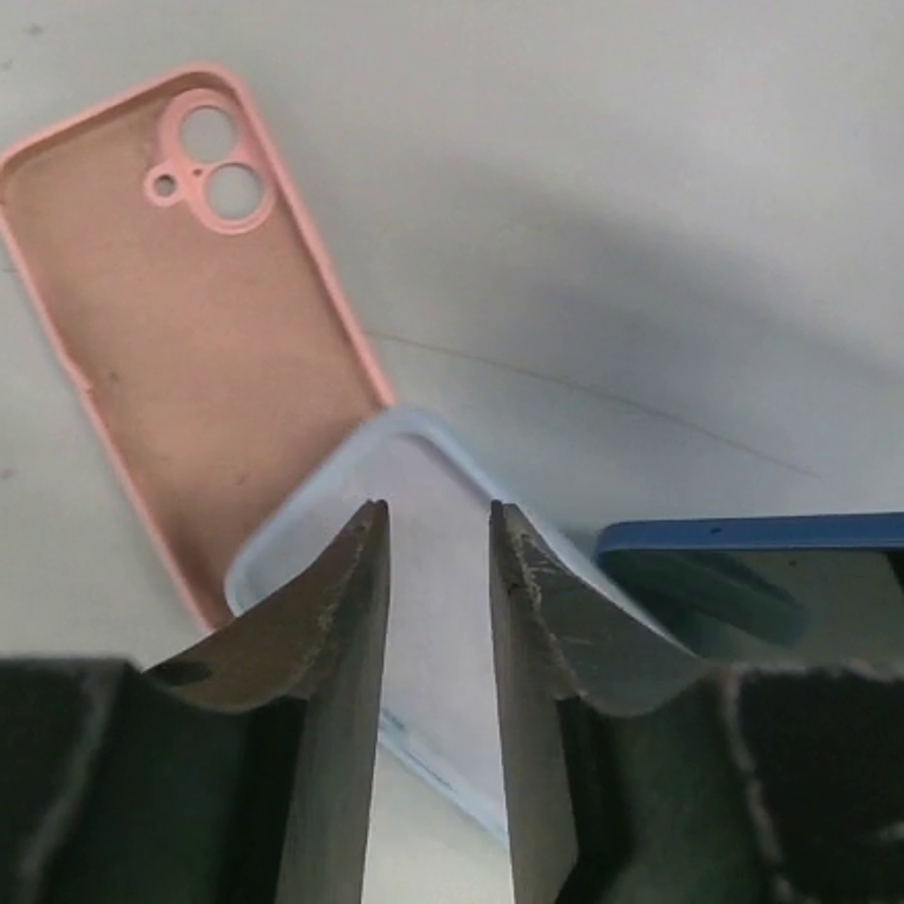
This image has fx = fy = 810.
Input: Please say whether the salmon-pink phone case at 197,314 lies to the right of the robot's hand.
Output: No.
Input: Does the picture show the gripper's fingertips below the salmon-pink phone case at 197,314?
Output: Yes.
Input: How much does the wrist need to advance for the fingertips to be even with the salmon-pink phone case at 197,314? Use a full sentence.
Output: Along the tool axis, the salmon-pink phone case at 197,314 sits beyond the tool tip by 0.084 m.
